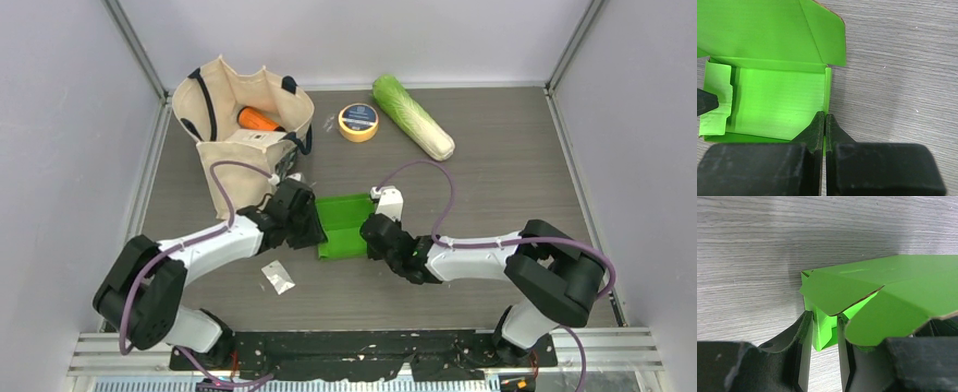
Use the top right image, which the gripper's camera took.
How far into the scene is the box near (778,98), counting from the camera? 0.169 m from the camera.
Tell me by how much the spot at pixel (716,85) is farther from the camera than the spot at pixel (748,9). Something like 0.071 m.
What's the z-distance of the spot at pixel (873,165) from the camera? The camera is 0.032 m from the spot at pixel (873,165).
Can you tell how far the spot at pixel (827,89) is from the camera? 0.146 m from the camera.
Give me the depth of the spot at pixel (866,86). Close to 0.160 m.
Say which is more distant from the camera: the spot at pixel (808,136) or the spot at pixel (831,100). Farther: the spot at pixel (831,100)
